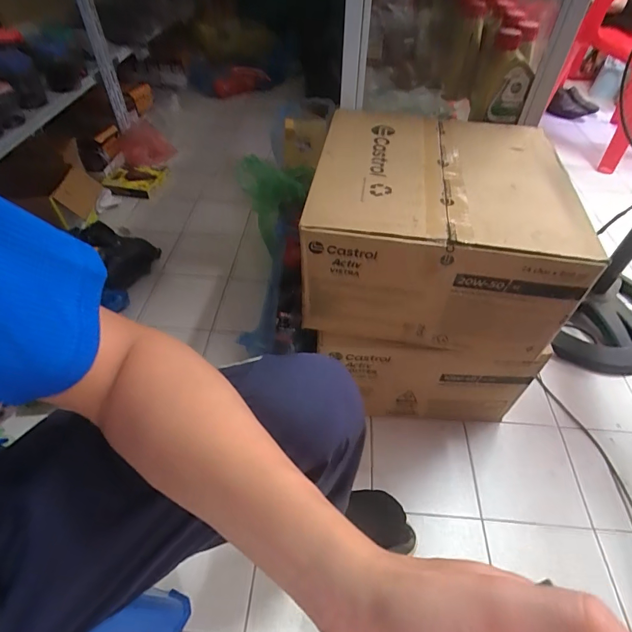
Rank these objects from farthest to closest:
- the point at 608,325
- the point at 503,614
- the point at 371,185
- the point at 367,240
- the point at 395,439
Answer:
the point at 608,325
the point at 395,439
the point at 371,185
the point at 367,240
the point at 503,614

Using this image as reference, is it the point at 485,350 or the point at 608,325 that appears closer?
the point at 485,350

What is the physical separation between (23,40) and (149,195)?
1.627 ft

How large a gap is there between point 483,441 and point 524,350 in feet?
0.818

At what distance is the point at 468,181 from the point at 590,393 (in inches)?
22.66

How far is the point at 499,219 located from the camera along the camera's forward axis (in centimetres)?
55.5

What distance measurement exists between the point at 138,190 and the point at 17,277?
1196 millimetres

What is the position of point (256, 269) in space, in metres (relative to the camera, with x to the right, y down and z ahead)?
(-0.161, -0.125, 1.078)

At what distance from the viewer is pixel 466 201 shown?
600 mm

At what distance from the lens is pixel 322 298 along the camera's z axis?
63.1 centimetres

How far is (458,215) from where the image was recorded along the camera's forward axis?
57.1 cm

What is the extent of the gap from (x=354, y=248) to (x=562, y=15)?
51.7 centimetres

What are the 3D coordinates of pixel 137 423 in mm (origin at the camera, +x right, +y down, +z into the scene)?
(-123, 74, 274)

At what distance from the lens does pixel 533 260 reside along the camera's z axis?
510mm

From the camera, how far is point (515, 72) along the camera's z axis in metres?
0.704

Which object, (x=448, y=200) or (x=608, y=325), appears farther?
(x=608, y=325)

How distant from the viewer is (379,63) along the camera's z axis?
105.1cm

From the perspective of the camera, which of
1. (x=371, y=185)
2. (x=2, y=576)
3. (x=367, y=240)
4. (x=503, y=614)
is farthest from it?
(x=371, y=185)

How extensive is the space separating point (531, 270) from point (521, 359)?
8.34 inches

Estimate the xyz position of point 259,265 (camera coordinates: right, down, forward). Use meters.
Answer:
(-0.152, -0.134, 1.065)

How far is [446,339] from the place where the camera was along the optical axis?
2.136 ft

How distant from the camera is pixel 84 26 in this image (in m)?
1.192
